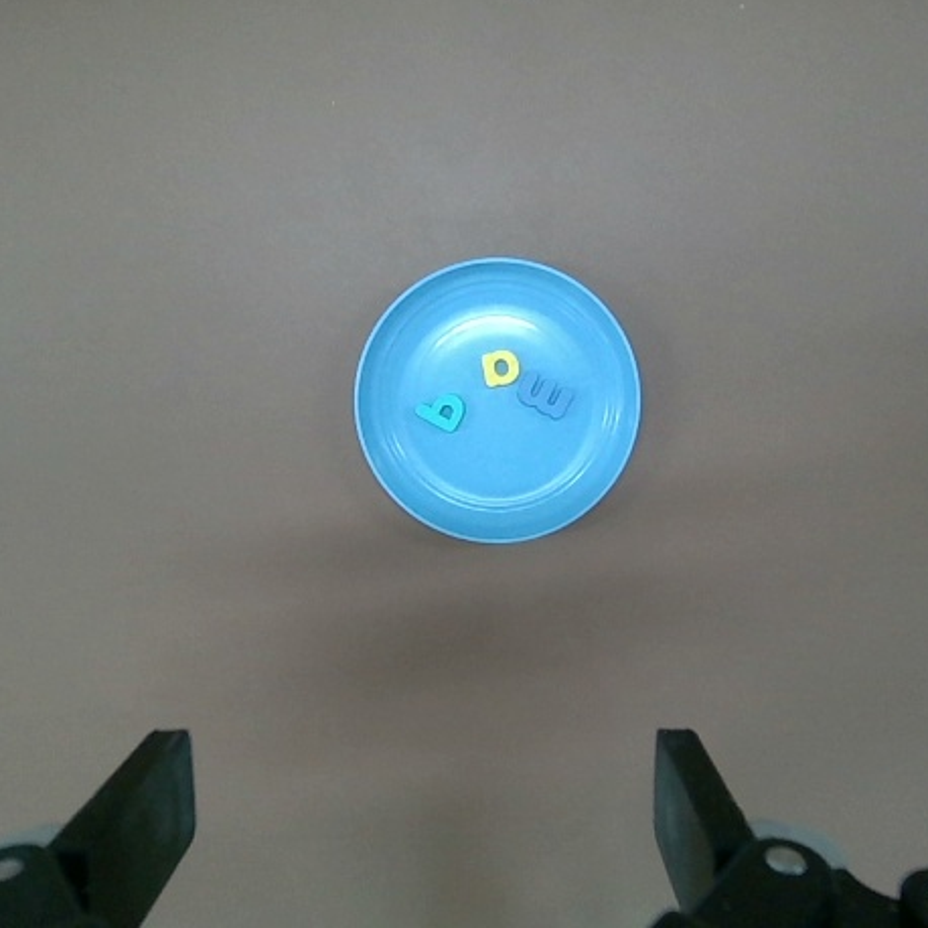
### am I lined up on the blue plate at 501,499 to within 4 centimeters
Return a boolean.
True

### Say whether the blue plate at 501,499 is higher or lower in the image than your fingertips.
Higher.

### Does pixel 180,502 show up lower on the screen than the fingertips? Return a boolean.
False.

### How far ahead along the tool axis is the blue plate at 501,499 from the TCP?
Roughly 0.404 meters.

